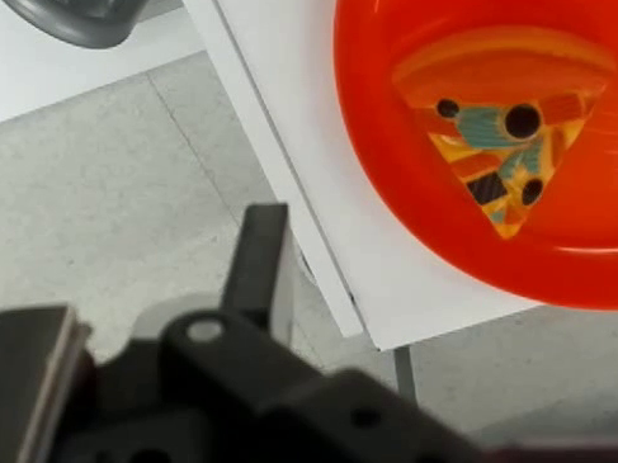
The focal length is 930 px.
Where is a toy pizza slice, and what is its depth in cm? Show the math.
Location: (501, 85)
Edge pixels: (444, 159), (593, 44)
Size in the image = √((593 − 444)² + (159 − 44)²) = 188 px
Physical size ≈ 5.6 cm
Distance from the camera = focal length × physical size / size in the image = 930 × 5.6 / 188 = 27.7 cm
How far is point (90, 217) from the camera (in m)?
1.320
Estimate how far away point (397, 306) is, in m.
0.334
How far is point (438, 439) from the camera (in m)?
0.088
